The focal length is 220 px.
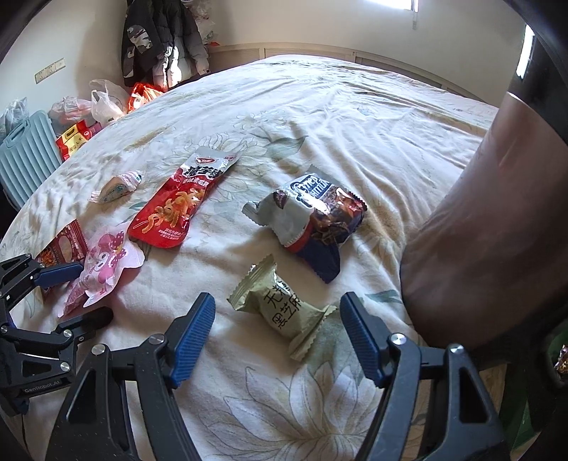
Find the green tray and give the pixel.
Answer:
(522, 418)

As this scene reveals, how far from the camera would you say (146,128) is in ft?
1.039

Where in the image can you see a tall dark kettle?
(497, 212)

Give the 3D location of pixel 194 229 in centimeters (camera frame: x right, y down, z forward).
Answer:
(-6.7, -0.7, 16.7)

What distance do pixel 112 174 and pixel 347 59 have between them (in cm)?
187.6

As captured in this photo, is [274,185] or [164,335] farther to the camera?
[274,185]

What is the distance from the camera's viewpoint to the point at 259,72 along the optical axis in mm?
586

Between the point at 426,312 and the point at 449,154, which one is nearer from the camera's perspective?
the point at 426,312

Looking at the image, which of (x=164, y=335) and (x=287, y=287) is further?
(x=287, y=287)

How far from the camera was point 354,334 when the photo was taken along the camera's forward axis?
9.1cm

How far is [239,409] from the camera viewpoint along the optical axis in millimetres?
89

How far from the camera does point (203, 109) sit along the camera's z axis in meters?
0.344

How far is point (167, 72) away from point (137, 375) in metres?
1.750

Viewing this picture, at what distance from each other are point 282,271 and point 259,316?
35 millimetres

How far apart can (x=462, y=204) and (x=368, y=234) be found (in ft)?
0.278

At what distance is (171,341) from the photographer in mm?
72

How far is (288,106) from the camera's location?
332 mm

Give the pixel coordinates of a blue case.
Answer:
[25,156]

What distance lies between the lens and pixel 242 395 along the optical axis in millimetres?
95

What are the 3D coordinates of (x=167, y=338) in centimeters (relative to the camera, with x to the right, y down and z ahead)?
(-4.4, 4.1, 7.3)

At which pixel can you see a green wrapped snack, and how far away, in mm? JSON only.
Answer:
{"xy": [284, 309], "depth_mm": 110}
